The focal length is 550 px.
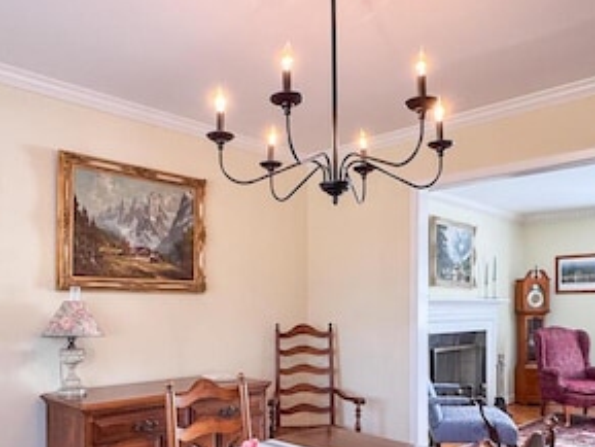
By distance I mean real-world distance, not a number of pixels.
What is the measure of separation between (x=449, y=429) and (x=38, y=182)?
3372 mm

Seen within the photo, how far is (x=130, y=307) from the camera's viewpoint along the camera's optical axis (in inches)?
125

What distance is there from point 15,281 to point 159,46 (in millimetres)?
1346

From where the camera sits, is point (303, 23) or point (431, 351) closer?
point (303, 23)

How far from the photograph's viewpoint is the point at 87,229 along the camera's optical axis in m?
3.04

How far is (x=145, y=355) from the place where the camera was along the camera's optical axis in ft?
10.4

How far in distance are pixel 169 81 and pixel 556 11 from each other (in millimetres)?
1808

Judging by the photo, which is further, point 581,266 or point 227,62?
point 581,266

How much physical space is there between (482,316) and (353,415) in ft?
9.45

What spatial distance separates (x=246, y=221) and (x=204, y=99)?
0.95 metres

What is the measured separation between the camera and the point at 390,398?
365 cm

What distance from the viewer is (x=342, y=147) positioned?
414 cm

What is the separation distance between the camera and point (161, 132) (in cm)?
348

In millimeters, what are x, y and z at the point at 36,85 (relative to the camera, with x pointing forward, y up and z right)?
(2959, 672, -1339)

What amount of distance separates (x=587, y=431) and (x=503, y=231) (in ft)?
8.62

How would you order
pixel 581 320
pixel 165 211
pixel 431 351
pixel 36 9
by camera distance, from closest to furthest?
pixel 36 9 → pixel 165 211 → pixel 431 351 → pixel 581 320

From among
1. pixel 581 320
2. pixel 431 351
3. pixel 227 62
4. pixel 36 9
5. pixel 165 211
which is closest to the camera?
pixel 36 9

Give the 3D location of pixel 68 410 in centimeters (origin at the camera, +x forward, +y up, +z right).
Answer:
(253, -92, -110)

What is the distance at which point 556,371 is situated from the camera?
19.2 ft

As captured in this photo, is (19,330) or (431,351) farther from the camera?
(431,351)

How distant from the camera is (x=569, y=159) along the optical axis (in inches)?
120

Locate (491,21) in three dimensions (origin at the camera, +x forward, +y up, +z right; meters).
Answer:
(2.40, 0.79, 0.79)

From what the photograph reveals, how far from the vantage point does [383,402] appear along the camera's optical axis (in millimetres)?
3677
